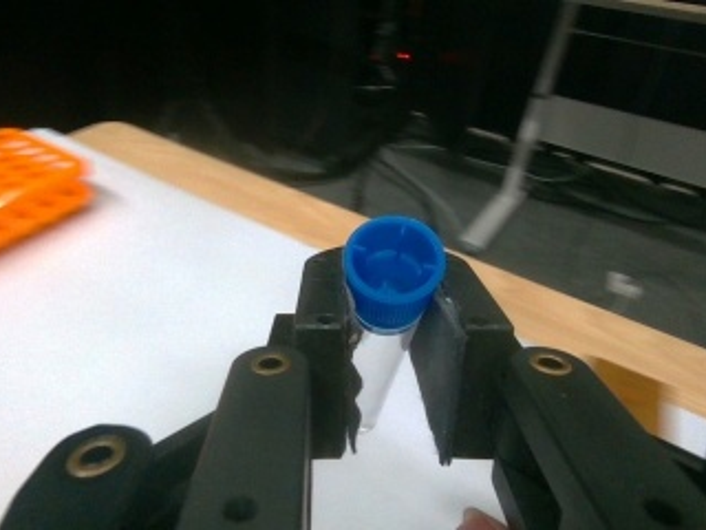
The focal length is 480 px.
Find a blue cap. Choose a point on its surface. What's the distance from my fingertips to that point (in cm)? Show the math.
Where the fingertips would meet: pixel (372, 292), depth ≈ 11.2 cm
Blue cap: pixel (396, 255), depth ≈ 8.6 cm
Ahead = object depth - fingertip depth = 8.6 - 11.2 = -2.6 cm
Right of the fingertips ≈ 0.2 cm
Down from the fingertips ≈ -0.8 cm
Distance = sqrt(ahead^2 + right^2 + down^2) = sqrt((-2.6)^2 + 0.2^2 + (-0.8)^2) = 2.7 cm
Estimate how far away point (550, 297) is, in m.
0.42
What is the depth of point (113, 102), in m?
1.42
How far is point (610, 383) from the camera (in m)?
0.22
